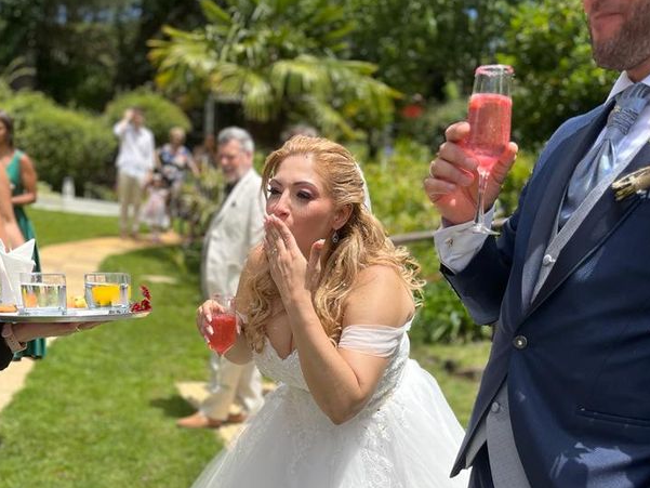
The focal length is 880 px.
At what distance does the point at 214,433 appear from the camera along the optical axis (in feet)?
20.6

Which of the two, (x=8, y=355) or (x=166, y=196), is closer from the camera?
(x=8, y=355)

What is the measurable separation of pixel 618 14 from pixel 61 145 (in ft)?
67.3

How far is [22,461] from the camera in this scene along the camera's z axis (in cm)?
547

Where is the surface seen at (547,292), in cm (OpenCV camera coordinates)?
(51, 11, 202)

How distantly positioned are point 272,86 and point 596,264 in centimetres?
1106

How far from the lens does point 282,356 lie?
2.77 m

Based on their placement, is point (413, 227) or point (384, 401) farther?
point (413, 227)

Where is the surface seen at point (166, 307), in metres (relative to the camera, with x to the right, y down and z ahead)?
(-1.84, 0.74, 10.18)

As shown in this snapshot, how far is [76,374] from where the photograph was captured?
7.45 m

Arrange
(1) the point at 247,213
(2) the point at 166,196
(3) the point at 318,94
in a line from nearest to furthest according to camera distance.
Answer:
(1) the point at 247,213 < (3) the point at 318,94 < (2) the point at 166,196

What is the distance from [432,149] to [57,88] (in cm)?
1717

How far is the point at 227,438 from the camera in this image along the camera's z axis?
6.20 metres

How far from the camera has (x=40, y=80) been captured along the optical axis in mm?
30500

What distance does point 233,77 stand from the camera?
1254cm

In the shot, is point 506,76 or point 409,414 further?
point 409,414

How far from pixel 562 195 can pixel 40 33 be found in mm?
30945

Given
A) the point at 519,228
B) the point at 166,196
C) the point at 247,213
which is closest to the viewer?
the point at 519,228

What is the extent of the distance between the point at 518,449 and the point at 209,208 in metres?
9.76

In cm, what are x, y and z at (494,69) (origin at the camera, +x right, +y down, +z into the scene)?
(41, -42, 214)

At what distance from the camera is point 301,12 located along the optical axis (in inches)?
525

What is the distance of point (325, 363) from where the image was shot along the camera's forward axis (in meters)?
2.39

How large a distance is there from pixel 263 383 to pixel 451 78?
9461 mm
